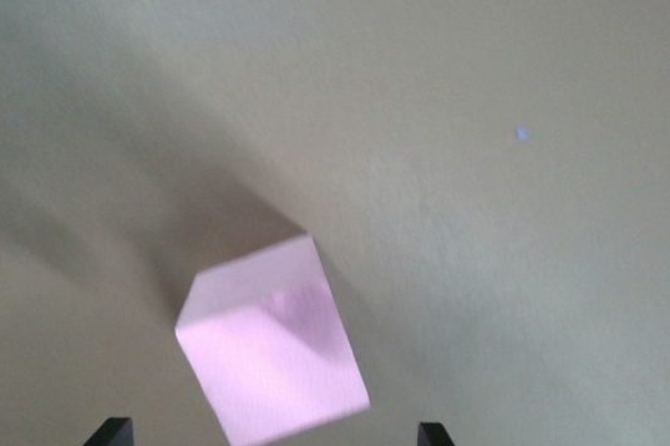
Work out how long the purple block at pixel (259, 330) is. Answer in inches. 3.3 inches
